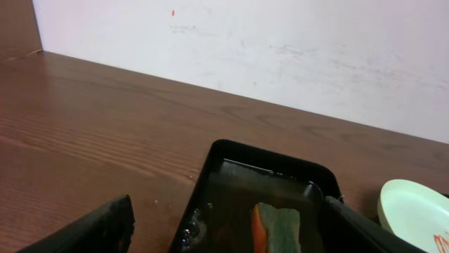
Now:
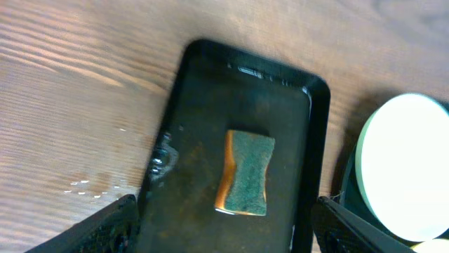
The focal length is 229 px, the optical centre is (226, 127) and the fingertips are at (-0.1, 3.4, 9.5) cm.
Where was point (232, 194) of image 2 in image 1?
out of view
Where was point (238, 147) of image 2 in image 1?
[266, 217]
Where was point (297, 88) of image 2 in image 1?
[304, 181]
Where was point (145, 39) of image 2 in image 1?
[178, 150]
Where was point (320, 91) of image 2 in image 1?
[325, 176]
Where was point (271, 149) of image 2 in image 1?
[297, 219]
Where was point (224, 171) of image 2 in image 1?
[254, 246]
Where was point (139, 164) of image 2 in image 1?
[165, 241]
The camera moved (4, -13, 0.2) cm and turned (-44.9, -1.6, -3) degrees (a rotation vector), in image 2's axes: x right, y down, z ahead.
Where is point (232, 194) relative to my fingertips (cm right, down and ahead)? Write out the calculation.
In image 1: out of view, so can't triangulate
Depth ≈ 24.3 cm
Right of the camera = (x - centre x) * depth / focal length = (232 - 226) * 24.3 / 229 = 0.6 cm
Down from the camera = (y - centre y) * depth / focal length = (194 - 127) * 24.3 / 229 = 7.1 cm
Offset = (right, down, depth) - fingertips = (0.6, 7.1, 24.3) - (-0.1, 3.4, 9.5) = (0.7, 3.7, 14.8) cm
Between the fingers? no
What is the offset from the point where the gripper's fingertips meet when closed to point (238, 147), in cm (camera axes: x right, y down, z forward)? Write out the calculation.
In image 1: (266, 217)
Lens distortion: small
Corrected for the turn = (266, 217) rotated by (44.9, 1.6, 3) degrees = (274, 30)
Parallax in y = 30 - 147 = -117 px
Pixels from centre = 30 - 127 = -97 px
Depth = (focal length * move down - pixels from centre * move ahead) / parallax = (229 * (-13) - (-97) * 0.2) / (-117) = (-2977 - (-19.4)) / (-117) = -2957.6 / (-117) = 25.3 cm
Right of the camera = (x - centre x) * depth / focal length = (238 - 226) * 25.3 / 229 = 1.3 cm
Down from the camera = (y - centre y) * depth / focal length = (147 - 127) * 25.3 / 229 = 2.2 cm
Offset = (right, down, depth) - fingertips = (1.3, 2.2, 25.3) - (-0.1, 3.4, 9.5) = (1.4, -1.2, 15.8) cm
Between the fingers? no
